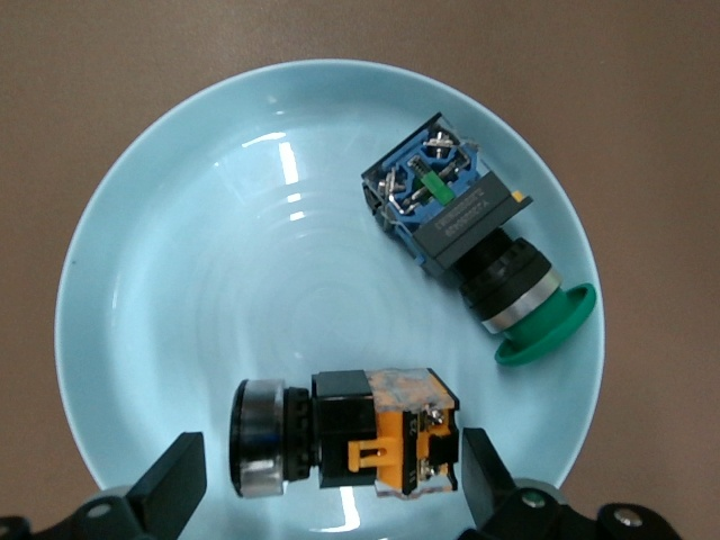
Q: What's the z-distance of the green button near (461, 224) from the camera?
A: 13.0cm.
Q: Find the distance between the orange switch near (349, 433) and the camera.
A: 12.3cm.
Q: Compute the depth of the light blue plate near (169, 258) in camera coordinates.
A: 16.3cm.
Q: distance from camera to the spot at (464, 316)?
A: 15.9cm.
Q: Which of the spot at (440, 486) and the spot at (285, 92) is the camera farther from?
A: The spot at (285, 92).
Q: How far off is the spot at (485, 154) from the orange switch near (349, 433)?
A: 10.0cm.
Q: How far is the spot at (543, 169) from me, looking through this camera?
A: 13.9cm.
